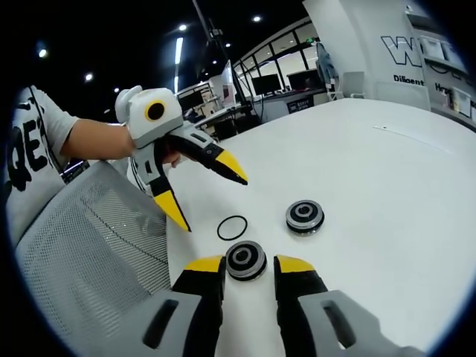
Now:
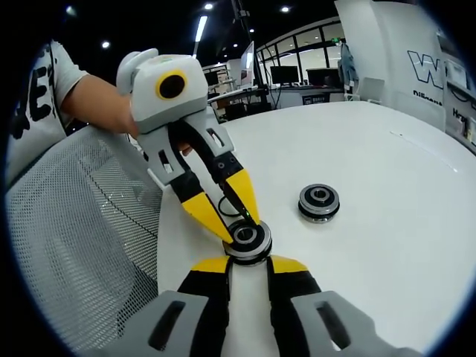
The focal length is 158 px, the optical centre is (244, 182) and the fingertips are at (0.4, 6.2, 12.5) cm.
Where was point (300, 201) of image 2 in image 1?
[287, 219]
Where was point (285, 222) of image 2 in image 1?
[276, 238]
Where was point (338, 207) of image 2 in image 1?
[322, 218]
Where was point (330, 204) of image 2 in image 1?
[314, 217]
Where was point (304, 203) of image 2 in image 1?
[290, 221]
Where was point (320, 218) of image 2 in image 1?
[308, 231]
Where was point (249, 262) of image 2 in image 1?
[248, 278]
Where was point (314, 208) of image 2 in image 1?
[300, 224]
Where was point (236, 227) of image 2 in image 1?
[234, 249]
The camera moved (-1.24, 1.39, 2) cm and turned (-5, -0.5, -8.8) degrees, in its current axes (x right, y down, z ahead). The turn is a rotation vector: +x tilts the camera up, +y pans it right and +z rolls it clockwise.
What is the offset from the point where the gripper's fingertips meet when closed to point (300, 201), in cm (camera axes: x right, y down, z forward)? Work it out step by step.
In image 1: (287, 219)
Lens distortion: too large to triangulate
Estimated depth ≈ 14.8 cm
Right of the camera ≈ 5.6 cm
Down from the camera ≈ 1.9 cm
Offset = (right, down, depth) − fingertips = (5.6, 1.9, 14.8) − (0.4, 6.2, 12.5) = (5.2, -4.3, 2.3) cm
Between the fingers? no
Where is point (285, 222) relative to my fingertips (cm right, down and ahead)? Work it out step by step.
In image 1: (276, 238)
Lens distortion: too large to triangulate
Estimated depth ≈ 15.2 cm
Right of the camera ≈ 4.2 cm
Down from the camera ≈ 3.9 cm
Offset = (right, down, depth) − fingertips = (4.2, 3.9, 15.2) − (0.4, 6.2, 12.5) = (3.8, -2.3, 2.7) cm
Between the fingers? no
